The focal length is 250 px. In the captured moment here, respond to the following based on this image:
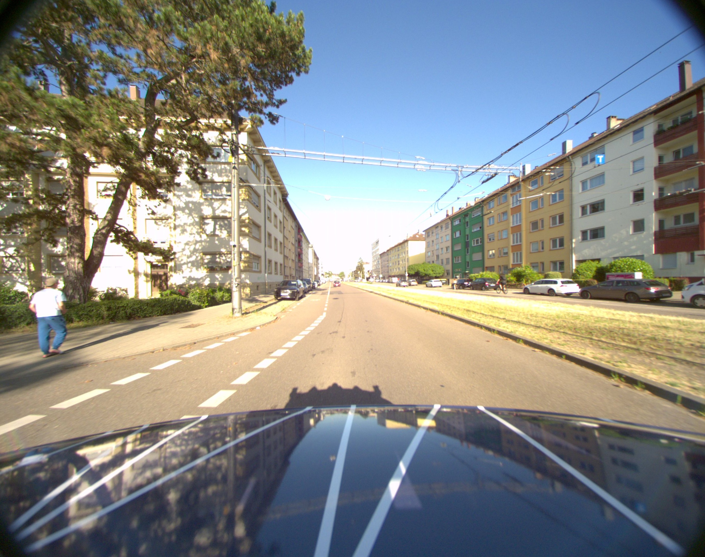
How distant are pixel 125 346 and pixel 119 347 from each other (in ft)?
0.39

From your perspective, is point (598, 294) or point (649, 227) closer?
point (598, 294)

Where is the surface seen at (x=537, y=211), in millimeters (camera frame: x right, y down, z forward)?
(24733, -9411, 33420)

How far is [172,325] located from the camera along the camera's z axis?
30.5 feet

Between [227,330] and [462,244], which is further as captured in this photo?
[462,244]

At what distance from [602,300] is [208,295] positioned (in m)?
24.4

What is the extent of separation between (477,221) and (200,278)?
152 feet

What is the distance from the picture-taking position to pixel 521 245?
36015 millimetres

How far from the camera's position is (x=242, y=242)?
21.5 meters

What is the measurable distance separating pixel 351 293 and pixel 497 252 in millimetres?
29006

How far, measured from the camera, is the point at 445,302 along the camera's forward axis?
12639 mm

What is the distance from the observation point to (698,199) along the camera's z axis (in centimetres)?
1873

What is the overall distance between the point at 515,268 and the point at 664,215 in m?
14.2

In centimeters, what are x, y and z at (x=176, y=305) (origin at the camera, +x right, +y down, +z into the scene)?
(-814, 109, 1138)

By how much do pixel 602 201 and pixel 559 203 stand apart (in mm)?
4537

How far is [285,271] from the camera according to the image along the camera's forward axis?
38.5 metres

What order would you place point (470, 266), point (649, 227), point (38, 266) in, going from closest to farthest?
point (38, 266) < point (649, 227) < point (470, 266)

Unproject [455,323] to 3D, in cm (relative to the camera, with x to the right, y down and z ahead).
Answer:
(326, 136, 797)

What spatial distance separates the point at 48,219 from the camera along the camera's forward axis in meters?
12.1

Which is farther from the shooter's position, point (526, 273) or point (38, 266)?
point (526, 273)

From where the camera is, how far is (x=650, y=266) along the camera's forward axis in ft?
67.1

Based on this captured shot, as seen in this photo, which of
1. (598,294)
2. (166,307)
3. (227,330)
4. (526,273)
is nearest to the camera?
(227,330)

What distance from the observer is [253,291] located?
22.4 metres
